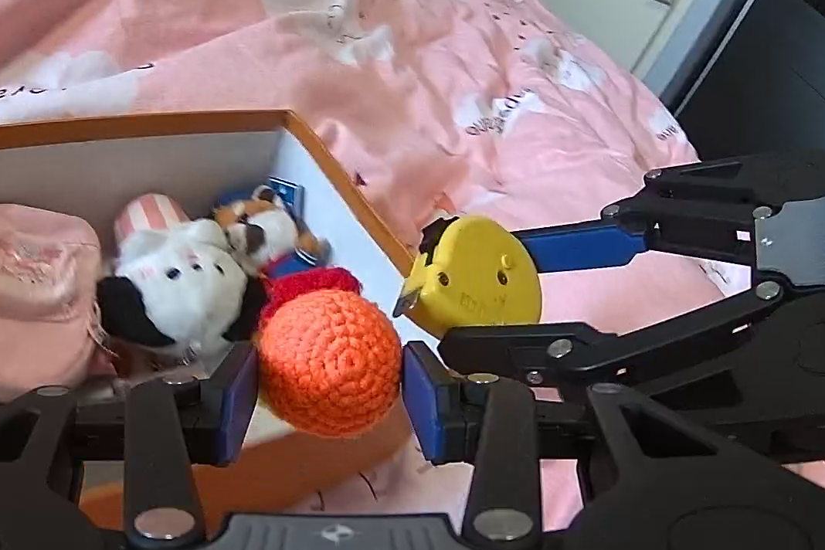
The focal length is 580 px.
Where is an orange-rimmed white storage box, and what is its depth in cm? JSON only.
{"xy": [73, 167], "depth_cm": 32.0}
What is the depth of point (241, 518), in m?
0.061
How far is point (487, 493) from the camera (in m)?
0.067
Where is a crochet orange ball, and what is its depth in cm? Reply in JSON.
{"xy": [331, 351], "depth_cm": 13.7}
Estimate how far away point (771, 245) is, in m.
0.138
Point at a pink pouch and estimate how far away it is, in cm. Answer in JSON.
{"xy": [22, 320], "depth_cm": 26.5}
